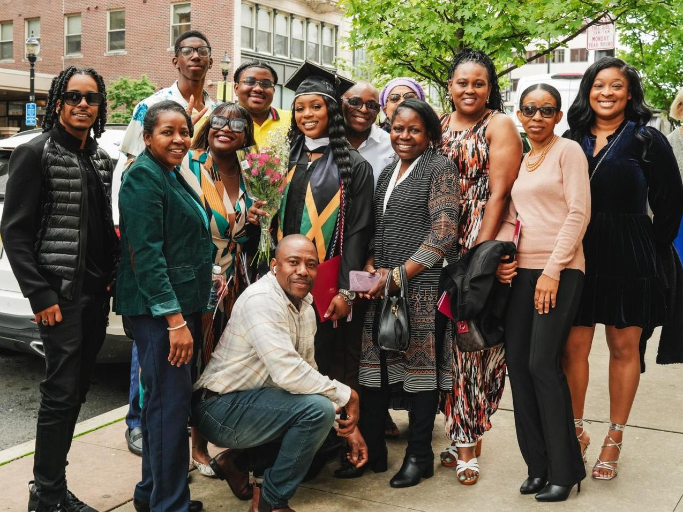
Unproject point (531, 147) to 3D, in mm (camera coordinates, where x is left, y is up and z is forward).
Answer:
(-999, 573, 3869)

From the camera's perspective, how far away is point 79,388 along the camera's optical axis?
346cm

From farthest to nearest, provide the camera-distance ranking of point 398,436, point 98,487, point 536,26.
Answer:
point 536,26 > point 398,436 > point 98,487

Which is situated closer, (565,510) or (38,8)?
(565,510)

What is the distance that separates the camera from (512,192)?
3.78 m

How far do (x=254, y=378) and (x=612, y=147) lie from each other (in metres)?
2.19

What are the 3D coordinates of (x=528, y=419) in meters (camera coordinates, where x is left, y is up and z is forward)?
(-0.97, -0.85, 3.81)

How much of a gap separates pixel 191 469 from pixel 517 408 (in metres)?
1.80

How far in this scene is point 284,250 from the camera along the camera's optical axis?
11.4 ft

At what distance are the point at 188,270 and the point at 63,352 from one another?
70cm

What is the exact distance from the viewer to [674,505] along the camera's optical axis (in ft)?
12.0

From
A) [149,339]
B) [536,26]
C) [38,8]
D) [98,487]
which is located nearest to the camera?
[149,339]

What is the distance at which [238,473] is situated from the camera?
363 centimetres

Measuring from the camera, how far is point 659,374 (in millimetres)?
6144

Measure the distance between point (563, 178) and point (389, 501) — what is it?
1826mm

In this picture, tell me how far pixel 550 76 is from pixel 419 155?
46.4 ft

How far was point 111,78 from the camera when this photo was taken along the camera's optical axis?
31582mm

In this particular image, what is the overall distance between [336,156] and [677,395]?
11.2 feet

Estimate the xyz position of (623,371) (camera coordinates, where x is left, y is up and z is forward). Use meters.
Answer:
(-1.54, -0.63, 4.02)

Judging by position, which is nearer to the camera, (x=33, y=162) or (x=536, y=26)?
(x=33, y=162)

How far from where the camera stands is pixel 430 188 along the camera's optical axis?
12.6 ft

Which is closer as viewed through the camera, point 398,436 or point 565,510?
point 565,510

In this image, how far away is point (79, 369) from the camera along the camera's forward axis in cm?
339
